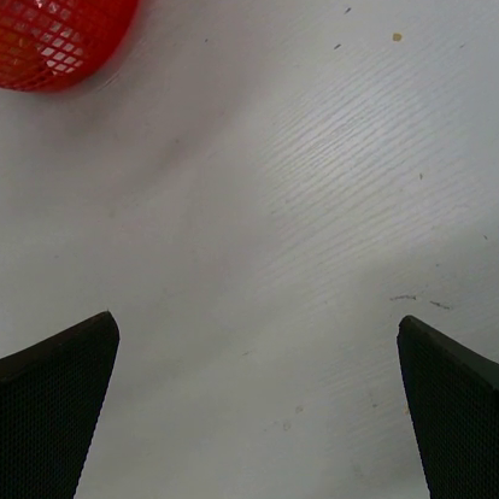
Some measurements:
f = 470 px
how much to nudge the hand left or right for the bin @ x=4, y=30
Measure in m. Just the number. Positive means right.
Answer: -0.161
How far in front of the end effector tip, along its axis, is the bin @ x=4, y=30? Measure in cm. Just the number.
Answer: 21.1
